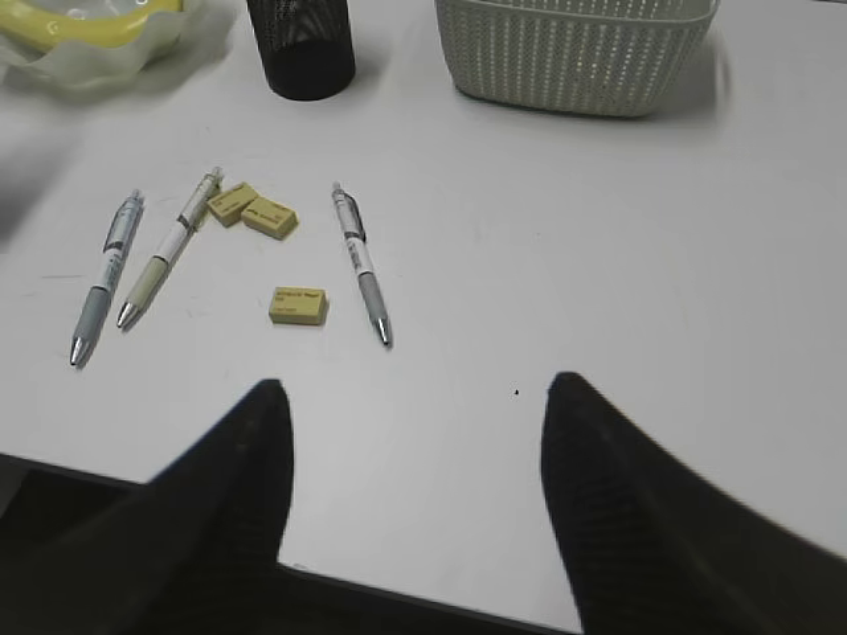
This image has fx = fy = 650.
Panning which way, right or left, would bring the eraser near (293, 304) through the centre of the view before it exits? Left.
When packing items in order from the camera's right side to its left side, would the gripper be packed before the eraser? Yes.
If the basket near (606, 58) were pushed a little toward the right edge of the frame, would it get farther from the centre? Yes.
